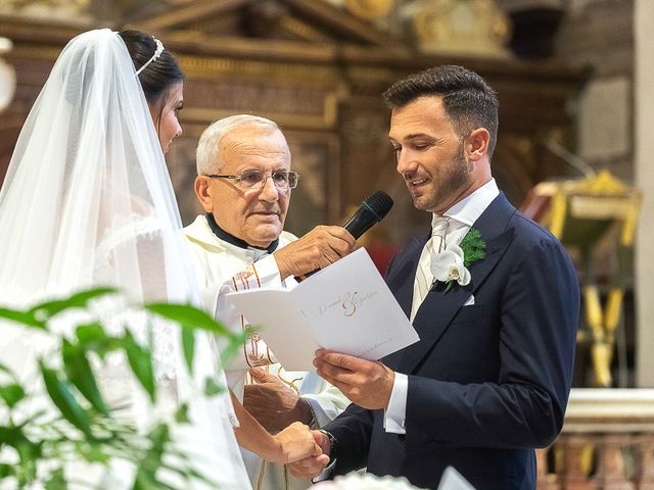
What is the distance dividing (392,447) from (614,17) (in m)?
9.52

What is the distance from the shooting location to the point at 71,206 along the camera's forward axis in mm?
2811

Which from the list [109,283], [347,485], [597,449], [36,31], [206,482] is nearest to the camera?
[206,482]

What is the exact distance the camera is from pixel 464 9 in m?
11.9

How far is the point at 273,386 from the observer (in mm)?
3477

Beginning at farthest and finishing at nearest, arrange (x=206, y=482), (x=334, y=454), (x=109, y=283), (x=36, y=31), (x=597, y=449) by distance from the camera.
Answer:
(x=36, y=31) → (x=597, y=449) → (x=334, y=454) → (x=109, y=283) → (x=206, y=482)

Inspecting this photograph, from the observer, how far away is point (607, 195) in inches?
368

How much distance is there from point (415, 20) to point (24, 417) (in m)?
9.99

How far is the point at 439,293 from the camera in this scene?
3.01 m

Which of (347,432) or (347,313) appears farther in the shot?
(347,432)

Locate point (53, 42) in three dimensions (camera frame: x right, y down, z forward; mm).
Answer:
(-2298, -1705, 10180)

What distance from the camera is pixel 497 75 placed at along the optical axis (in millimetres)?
11797

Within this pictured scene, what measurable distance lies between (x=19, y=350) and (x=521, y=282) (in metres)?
1.17

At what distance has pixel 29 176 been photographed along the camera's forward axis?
300cm

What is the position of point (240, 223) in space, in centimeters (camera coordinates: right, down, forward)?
(-26, -7, 361)

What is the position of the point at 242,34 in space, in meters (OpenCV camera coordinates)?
(-0.78, -1.95, 11.19)

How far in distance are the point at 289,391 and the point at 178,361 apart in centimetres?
86

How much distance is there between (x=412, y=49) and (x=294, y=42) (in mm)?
1129

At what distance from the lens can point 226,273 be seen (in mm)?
3598

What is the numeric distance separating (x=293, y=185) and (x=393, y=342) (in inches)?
37.5

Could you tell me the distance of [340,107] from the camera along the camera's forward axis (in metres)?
11.4

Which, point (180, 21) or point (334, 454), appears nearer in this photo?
point (334, 454)

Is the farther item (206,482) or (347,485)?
(347,485)
